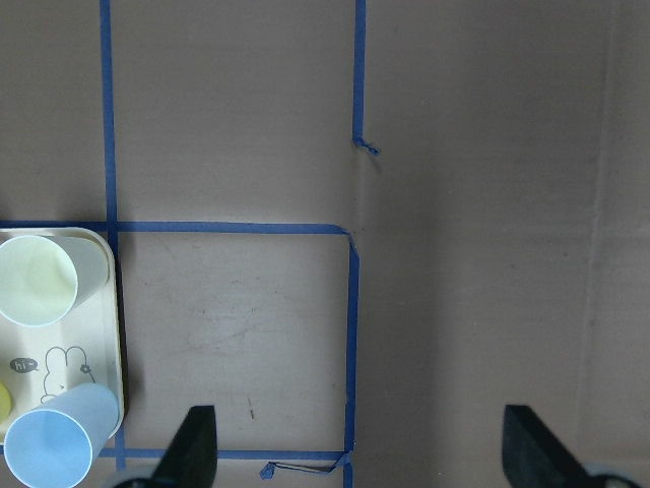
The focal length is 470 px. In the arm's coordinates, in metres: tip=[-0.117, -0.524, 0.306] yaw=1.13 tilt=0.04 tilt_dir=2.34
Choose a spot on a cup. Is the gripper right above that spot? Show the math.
Cup: at (55, 441)
Going straight down, the gripper lands at: (337, 280)
Error right in the image ≈ -0.278 m
Error up in the image ≈ -0.148 m
Image right, in the arm's axes = (cos(yaw), sin(yaw)) = (cos(1.13), sin(1.13)) = (0.427, 0.904)
Image up, in the arm's axes = (-sin(yaw), cos(yaw)) = (-0.904, 0.427)
Move = error right * image right + error up * image up = -0.278 * (0.427, 0.904) + (-0.148) * (-0.904, 0.427) = (0.015, -0.315) m
Goal = tip + move = (-0.117, -0.524) + (0.015, -0.315) = (-0.102, -0.839) m
Length of the move = sqrt(0.015^2 + (-0.315)^2) = 0.315 m
Lined up (within 0.02 m)? 0.315 >= 0.02, so no
